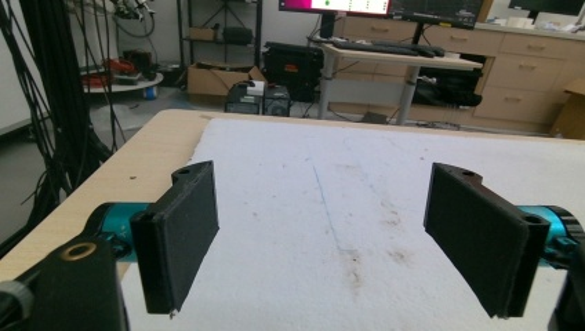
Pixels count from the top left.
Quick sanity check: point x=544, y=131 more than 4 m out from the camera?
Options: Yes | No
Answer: No
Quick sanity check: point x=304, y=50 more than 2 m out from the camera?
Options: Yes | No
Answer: Yes
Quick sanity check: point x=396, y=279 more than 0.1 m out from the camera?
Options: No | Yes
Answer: Yes
